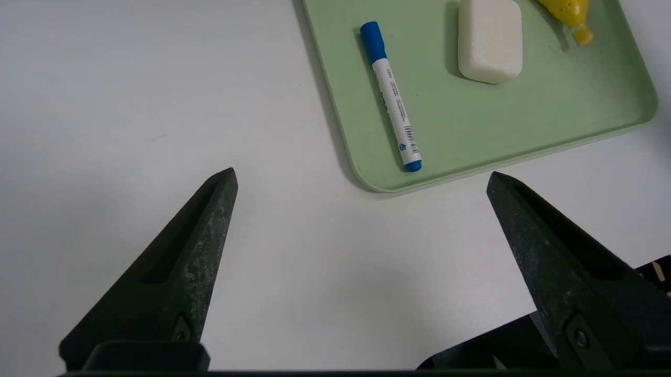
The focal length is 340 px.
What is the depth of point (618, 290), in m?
0.074
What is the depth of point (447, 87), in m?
0.336
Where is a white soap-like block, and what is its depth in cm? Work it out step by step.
Location: (490, 17)
Edges: (458, 41), (522, 41)
Span in pixels = 522 - 458 = 64 px
Physical span ≈ 6.4 cm
Depth = focal length × physical span / span in pixels = 340 × 6.4 / 64 = 34.0 cm
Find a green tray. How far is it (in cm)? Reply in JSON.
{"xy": [581, 96], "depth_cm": 37.3}
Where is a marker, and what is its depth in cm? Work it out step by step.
Location: (371, 35)
Edges: (367, 22), (415, 171)
Span in pixels = √((415 - 367)² + (171 - 22)²) = 157 px
Physical span ≈ 14.5 cm
Depth = focal length × physical span / span in pixels = 340 × 14.5 / 157 = 31.4 cm
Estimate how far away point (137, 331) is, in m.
0.065
